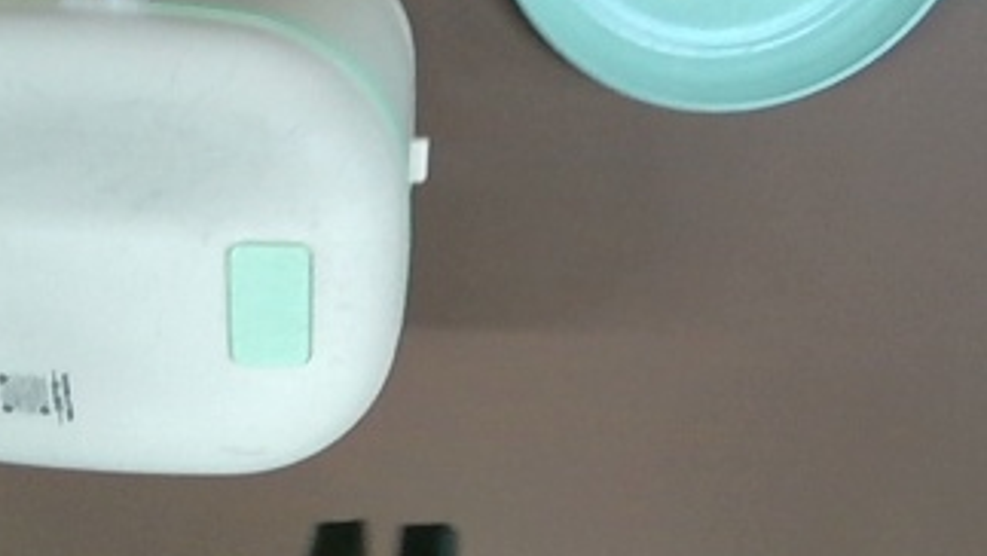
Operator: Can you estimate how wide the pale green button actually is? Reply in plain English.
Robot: 2.5 cm, roughly.
